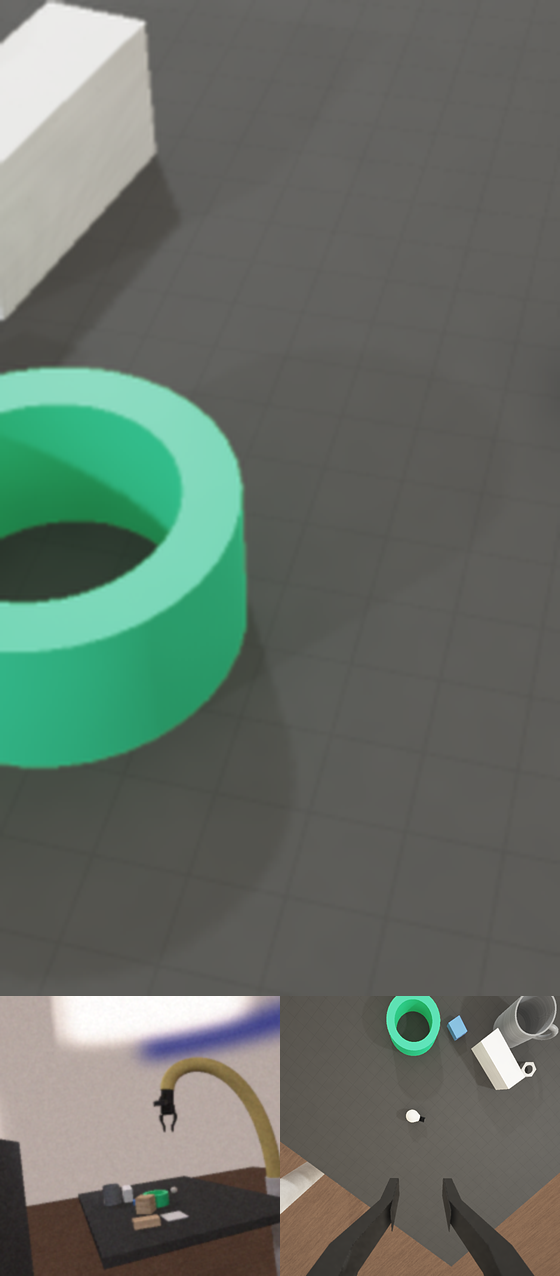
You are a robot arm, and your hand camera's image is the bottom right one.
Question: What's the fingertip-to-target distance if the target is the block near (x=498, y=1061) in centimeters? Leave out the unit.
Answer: 33.6

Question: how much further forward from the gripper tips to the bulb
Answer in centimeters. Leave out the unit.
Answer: 27.3

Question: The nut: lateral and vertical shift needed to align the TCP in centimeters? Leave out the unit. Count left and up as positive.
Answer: (-26.5, +11.4)

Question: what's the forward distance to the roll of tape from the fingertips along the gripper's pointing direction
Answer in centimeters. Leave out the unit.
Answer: 29.7

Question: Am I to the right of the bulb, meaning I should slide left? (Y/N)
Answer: Y

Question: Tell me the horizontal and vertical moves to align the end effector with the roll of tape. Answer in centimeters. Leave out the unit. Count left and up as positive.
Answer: (+0.1, +23.1)

